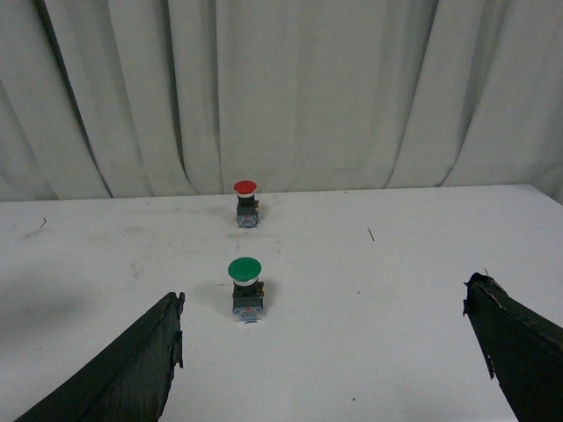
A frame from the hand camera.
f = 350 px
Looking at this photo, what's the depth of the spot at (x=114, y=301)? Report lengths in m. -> 0.464
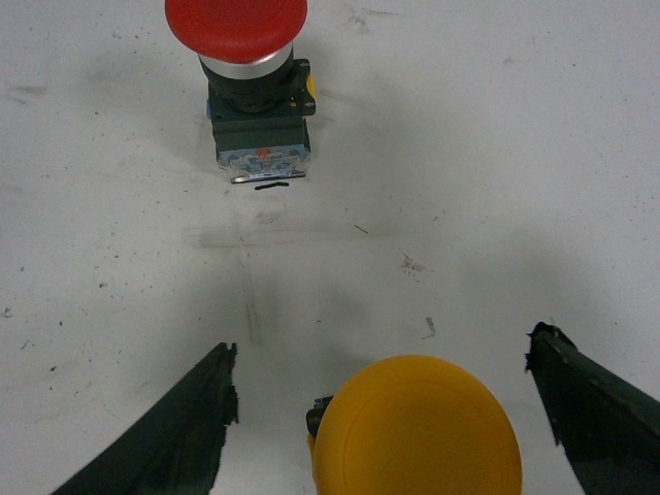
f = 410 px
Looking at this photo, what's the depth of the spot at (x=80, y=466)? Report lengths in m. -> 0.138
